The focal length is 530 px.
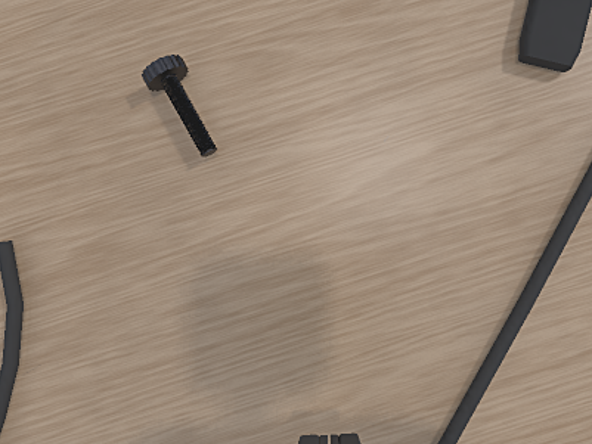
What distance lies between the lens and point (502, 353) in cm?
17.0

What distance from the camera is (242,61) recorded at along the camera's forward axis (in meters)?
0.182

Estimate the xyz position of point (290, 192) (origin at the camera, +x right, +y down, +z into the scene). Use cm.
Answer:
(-0.2, -1.0, 18.0)

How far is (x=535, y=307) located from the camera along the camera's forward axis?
17.5 centimetres

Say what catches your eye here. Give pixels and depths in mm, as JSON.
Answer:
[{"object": "bolt", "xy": [170, 80], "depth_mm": 174}, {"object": "plug", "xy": [557, 15], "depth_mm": 168}]

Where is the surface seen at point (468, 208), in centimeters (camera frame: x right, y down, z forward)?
(5.9, -0.5, 17.7)

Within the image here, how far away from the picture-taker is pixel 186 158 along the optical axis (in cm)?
18.3

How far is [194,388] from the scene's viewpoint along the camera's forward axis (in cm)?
18.1

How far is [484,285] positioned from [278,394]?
8.0 cm

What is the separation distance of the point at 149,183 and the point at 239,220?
0.033 metres

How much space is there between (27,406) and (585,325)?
7.58 inches

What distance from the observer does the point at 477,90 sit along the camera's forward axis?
0.581ft

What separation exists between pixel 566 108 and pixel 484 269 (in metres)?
0.061

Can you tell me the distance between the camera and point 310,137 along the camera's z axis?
18.0 centimetres

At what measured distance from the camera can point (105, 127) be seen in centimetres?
18.4
